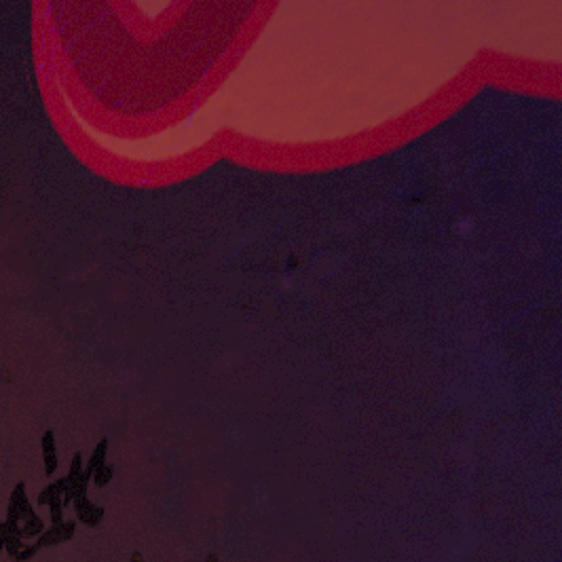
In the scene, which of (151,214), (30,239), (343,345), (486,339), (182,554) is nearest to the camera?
(486,339)

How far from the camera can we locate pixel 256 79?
2.34 m

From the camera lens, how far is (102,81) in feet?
8.95

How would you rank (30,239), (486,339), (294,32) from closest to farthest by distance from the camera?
(486,339) → (294,32) → (30,239)

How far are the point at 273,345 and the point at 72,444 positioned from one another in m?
0.87

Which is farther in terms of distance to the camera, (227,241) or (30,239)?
(30,239)

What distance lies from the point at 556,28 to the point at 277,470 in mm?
1449

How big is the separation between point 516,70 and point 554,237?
0.49 meters

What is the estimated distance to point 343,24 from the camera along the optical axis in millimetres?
2200

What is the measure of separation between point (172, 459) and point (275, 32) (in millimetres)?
1429

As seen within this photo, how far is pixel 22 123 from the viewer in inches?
115

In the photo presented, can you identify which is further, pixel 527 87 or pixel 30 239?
pixel 30 239

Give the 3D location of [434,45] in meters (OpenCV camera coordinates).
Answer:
(0.46, -0.67, 2.01)

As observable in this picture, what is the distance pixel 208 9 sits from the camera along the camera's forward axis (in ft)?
8.27

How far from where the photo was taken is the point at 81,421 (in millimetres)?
2416

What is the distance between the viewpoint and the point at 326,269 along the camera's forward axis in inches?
80.1

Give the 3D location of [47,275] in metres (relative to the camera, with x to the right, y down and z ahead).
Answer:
(-0.86, 0.00, 2.66)

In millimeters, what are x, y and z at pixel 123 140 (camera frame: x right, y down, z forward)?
(-550, -486, 2601)

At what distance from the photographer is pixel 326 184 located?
2.10 meters

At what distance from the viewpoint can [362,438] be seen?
1.85 meters

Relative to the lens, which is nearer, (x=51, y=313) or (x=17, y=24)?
(x=51, y=313)

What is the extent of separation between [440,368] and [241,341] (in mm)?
657

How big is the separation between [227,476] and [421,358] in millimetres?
717
